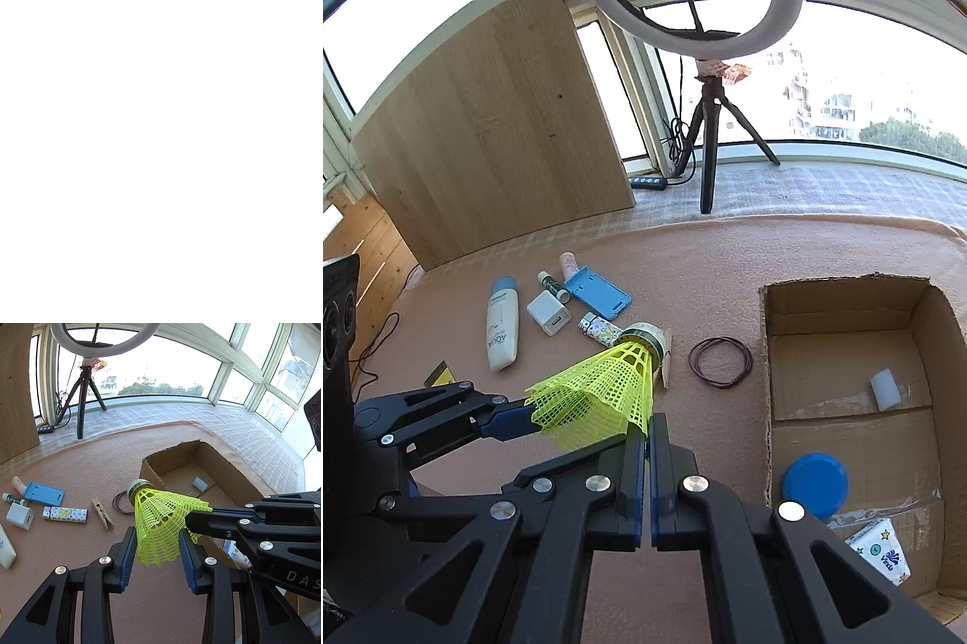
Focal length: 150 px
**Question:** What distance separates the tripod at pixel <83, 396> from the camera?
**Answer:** 0.303 meters

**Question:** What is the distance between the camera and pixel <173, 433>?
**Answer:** 0.443 meters

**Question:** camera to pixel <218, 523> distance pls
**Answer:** 0.095 meters

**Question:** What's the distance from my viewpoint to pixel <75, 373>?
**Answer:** 0.309 meters

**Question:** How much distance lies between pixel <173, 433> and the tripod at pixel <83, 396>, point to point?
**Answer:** 0.279 meters

